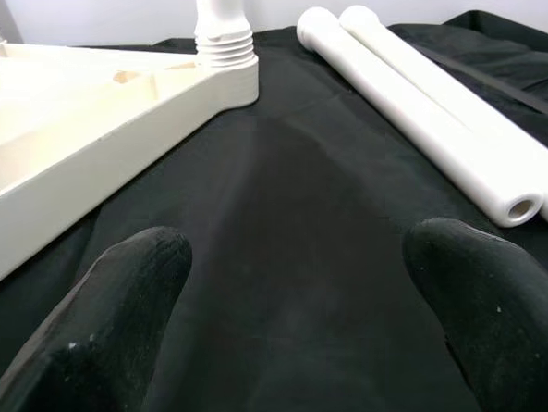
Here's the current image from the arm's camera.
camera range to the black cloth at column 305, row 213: 0.198 m
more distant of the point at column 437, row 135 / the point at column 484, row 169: the point at column 437, row 135
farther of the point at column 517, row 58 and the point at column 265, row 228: the point at column 517, row 58
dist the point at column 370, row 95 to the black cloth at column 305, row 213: 0.146 m
